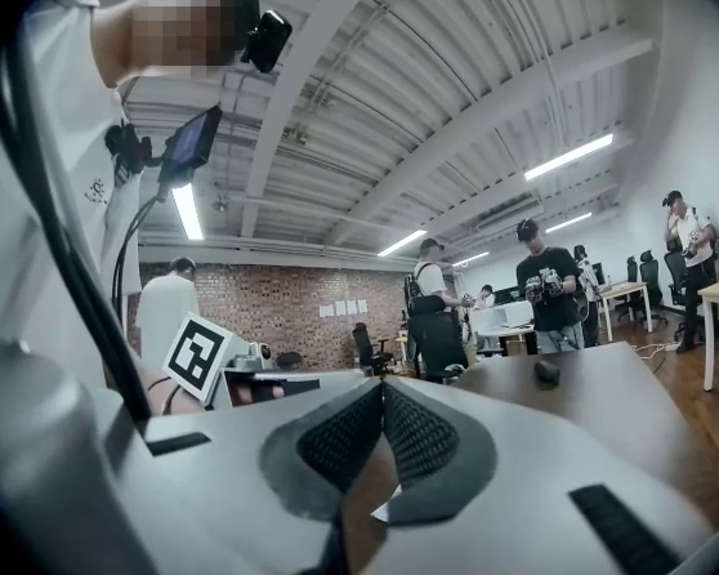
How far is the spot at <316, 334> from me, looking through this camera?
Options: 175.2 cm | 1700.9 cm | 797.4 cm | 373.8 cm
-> 373.8 cm
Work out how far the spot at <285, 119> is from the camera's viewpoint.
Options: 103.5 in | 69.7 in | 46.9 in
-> 46.9 in
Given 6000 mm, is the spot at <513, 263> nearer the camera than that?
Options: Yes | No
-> Yes
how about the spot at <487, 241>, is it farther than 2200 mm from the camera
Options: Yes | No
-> Yes
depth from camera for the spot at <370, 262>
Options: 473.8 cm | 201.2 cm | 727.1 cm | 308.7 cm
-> 473.8 cm
